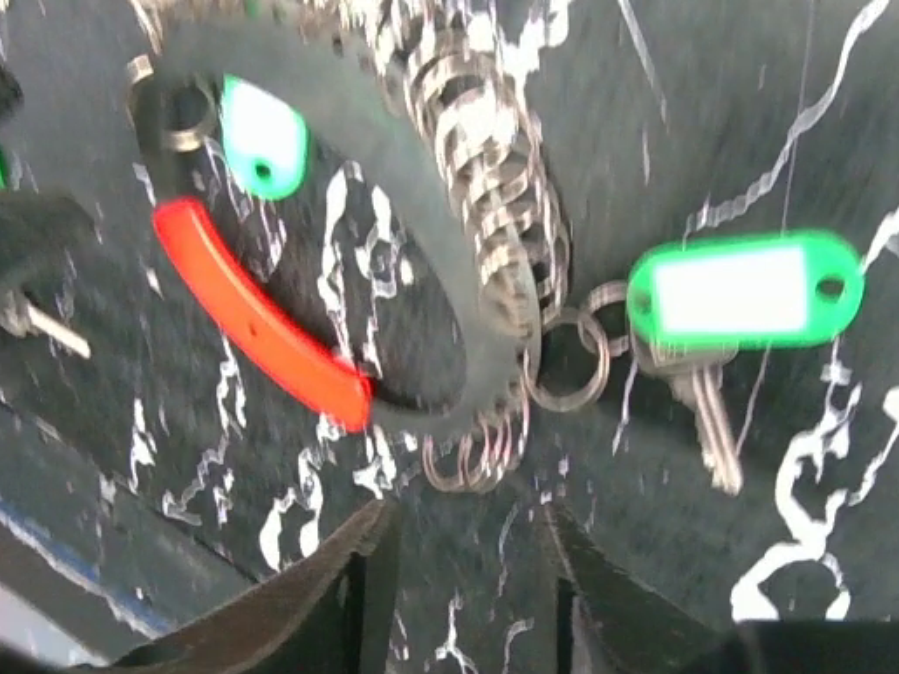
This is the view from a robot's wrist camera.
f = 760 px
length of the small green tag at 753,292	1.9 inches
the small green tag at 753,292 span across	0.9 inches
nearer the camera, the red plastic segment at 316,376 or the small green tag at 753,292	the small green tag
